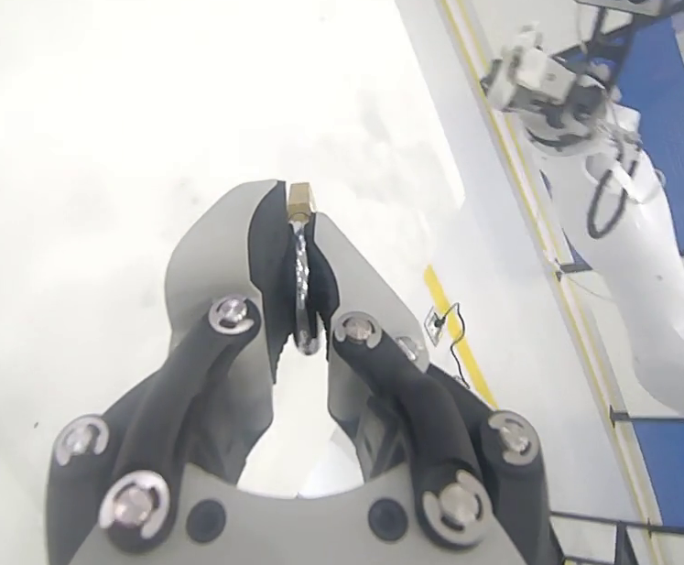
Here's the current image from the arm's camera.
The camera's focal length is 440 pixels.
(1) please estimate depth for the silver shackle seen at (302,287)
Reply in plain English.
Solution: Roughly 4.6in from the viewpoint.
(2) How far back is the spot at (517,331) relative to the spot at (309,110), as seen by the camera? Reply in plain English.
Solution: By about 88.2in.
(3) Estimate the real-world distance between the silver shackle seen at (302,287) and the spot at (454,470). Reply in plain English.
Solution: Close to 2.3in.
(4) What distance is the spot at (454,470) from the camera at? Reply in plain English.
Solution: It's about 2.8in away.
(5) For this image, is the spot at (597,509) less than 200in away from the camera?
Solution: yes
